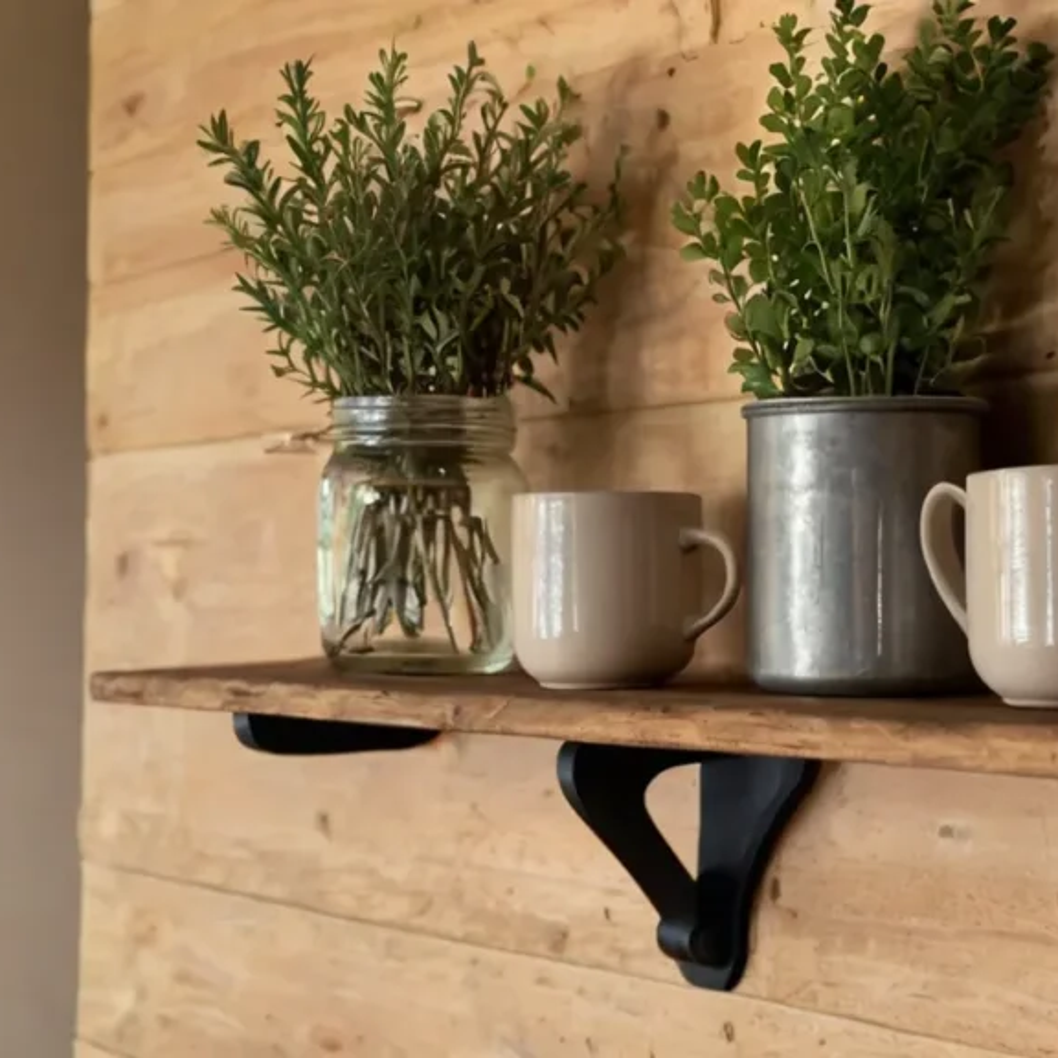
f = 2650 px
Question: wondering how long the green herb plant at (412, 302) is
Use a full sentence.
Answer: The longest visible dimension of the green herb plant at (412, 302) is 30 centimetres.

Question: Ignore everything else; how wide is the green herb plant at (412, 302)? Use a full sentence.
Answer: The width of the green herb plant at (412, 302) is 18 centimetres.

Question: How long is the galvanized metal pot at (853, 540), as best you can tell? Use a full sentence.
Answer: Measured end to end, the galvanized metal pot at (853, 540) is approximately 13 centimetres.

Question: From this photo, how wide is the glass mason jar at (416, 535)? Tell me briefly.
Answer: The glass mason jar at (416, 535) is roughly 10 centimetres across.

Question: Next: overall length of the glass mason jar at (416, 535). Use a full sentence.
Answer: Taking its longest dimension, the glass mason jar at (416, 535) measures about 14 centimetres.

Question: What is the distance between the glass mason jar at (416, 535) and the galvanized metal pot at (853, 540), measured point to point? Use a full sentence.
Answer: The glass mason jar at (416, 535) and the galvanized metal pot at (853, 540) sit about 29 centimetres from each other.

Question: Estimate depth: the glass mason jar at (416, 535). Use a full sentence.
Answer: The camera is separated from the glass mason jar at (416, 535) by 133 centimetres.

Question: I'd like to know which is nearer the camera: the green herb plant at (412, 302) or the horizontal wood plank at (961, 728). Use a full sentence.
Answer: Of the green herb plant at (412, 302) and the horizontal wood plank at (961, 728), the camera is closer to the horizontal wood plank.

